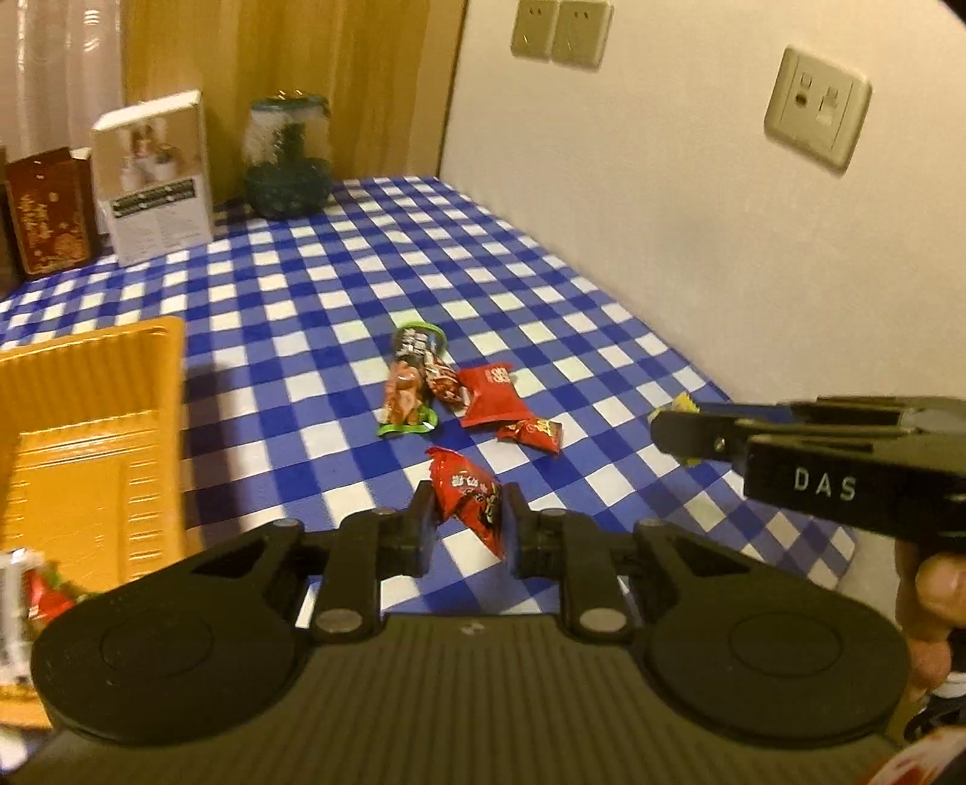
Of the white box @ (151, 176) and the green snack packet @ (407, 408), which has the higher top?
white box
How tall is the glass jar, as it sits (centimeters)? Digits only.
16.2
